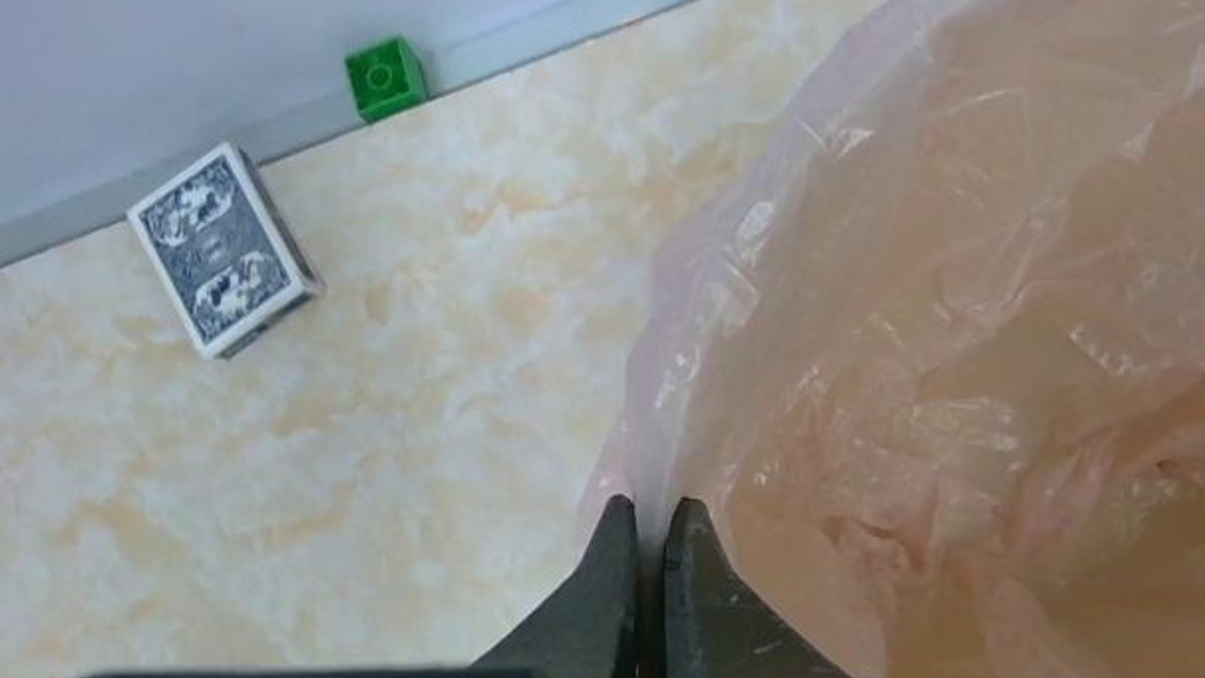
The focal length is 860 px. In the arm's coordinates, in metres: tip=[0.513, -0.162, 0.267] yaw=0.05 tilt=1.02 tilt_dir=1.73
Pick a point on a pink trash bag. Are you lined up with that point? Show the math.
Pink trash bag: pixel (1176, 519)
Where the gripper would land if lowered straight down: (754, 529)
Offset right in the picture ≈ 0.139 m
Offset up in the picture ≈ 0.003 m
Picture right, in the arm's axes = (cos(yaw), sin(yaw)) = (cos(0.05), sin(0.05)) = (0.999, 0.050)
Picture up, in the arm's axes = (-sin(yaw), cos(yaw)) = (-0.050, 0.999)
Move = offset right × picture right + offset up × picture up = 0.139 × (0.999, 0.050) + 0.003 × (-0.050, 0.999) = (0.139, 0.010) m
New position = tip + move = (0.513, -0.162) + (0.139, 0.010) = (0.652, -0.152) m
Length of the move = √(0.139² + 0.010²) = 0.139 m
Lined up (within 0.02 m)? 0.139 ≥ 0.02, so no
